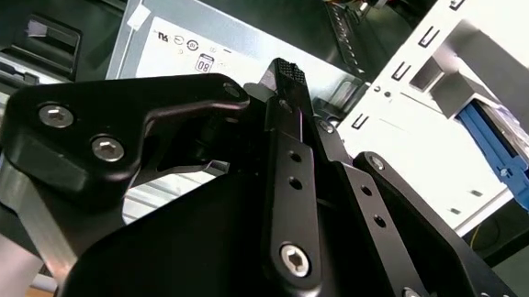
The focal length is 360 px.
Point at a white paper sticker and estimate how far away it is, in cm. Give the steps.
Pixel: (140, 15)
Edge pixels: (131, 27), (145, 7)
Span in the image = √((145 − 131)² + (27 − 7)²) = 24 px
True span ≈ 1.4 cm
Depth = focal length × true span ÷ span in the image = 360 × 1.4 ÷ 24 = 21.0 cm
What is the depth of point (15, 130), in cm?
6.7
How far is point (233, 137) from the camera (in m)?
0.12
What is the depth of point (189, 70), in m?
0.22
